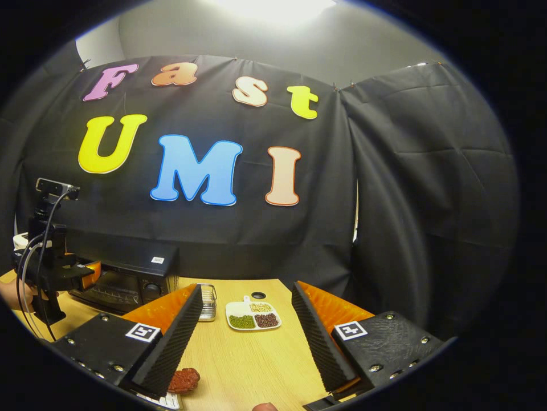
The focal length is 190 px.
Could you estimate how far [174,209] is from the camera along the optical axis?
2.035 feet

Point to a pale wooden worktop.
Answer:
[249,354]

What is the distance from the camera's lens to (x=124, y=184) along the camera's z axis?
53.6 centimetres

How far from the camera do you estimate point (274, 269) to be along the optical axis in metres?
0.780

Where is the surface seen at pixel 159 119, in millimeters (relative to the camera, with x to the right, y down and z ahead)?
(-459, -418, 579)

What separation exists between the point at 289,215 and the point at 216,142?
47.0 cm

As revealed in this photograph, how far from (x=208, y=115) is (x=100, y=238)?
68.9 cm

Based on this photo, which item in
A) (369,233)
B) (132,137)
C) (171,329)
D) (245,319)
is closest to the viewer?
(171,329)

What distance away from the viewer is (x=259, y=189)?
75.4 cm

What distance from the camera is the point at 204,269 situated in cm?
65.9

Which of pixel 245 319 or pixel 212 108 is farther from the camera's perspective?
pixel 212 108

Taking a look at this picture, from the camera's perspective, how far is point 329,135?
3.042 ft

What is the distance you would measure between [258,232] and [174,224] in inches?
13.46

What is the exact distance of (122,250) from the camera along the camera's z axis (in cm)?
35.0

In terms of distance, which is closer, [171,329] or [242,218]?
[171,329]

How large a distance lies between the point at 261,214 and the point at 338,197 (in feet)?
1.360

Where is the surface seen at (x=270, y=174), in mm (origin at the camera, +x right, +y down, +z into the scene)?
(-11, -150, 773)

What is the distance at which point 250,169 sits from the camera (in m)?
0.738
